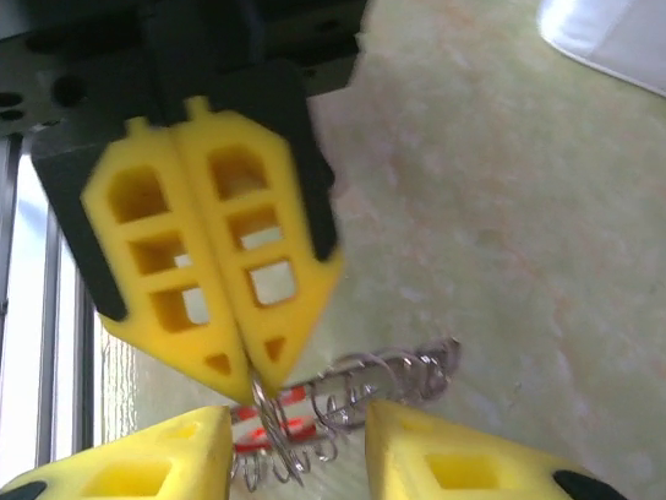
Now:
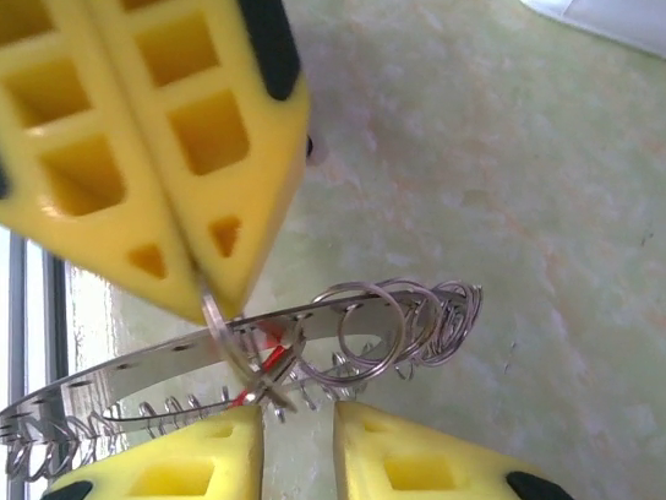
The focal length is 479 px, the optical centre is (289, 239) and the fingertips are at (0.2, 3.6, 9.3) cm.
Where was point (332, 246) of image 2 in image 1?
[348, 278]
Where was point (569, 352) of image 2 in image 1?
[573, 396]
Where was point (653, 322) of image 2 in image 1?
[657, 372]
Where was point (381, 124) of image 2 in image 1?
[402, 160]
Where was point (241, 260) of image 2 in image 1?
[284, 364]
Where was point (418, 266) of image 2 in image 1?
[430, 302]
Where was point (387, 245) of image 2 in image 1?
[401, 280]
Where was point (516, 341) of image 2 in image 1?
[521, 381]
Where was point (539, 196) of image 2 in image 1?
[552, 239]
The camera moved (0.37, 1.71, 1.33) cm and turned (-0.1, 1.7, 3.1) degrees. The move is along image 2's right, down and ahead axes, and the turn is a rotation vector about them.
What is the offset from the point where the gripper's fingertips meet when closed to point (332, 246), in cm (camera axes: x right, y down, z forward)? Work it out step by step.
Same point in image 1: (348, 278)
Lens distortion: small
Corrected for the turn = (348, 278) rotated by (0.1, -1.7, -3.1) degrees = (336, 274)
Parallax in y = 274 − 246 = 28 px
Pixels from centre = 274 − 239 = 35 px
Depth = (focal length × move down − pixels from centre × move ahead) ÷ parallax = (479 × 1.71 − 35 × 1.33) ÷ 28 = (819.09 − 46.55) ÷ 28 = 772.54 ÷ 28 = 27.6 cm
Right of the camera = (x − centre x) × depth ÷ focal length = (332 − 289) × 27.6 ÷ 479 = 2.5 cm
Down from the camera = (y − centre y) × depth ÷ focal length = (246 − 239) × 27.6 ÷ 479 = 0.4 cm
Offset = (right, down, depth) − fingertips = (2.5, 0.4, 27.6) − (0.2, 3.6, 9.3) = (2.3, -3.2, 18.3) cm
Between the fingers? no
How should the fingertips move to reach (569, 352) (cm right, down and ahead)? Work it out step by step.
Same point in image 1: (573, 396)
Lens distortion: small
Corrected for the turn = (573, 396) rotated by (0.1, -1.7, -3.1) degrees = (562, 377)
Parallax in y = 377 − 352 = 25 px
Pixels from centre = 377 − 239 = 138 px
Depth = (focal length × move down − pixels from centre × move ahead) ÷ parallax = (479 × 1.71 − 138 × 1.33) ÷ 25 = (819.09 − 183.54) ÷ 25 = 635.55 ÷ 25 = 25.4 cm
Right of the camera ≈ 15.0 cm
Down from the camera ≈ 6.0 cm
Offset = (right, down, depth) − fingertips = (15.0, 6.0, 25.4) − (0.2, 3.6, 9.3) = (14.8, 2.4, 16.1) cm
Between the fingers? no
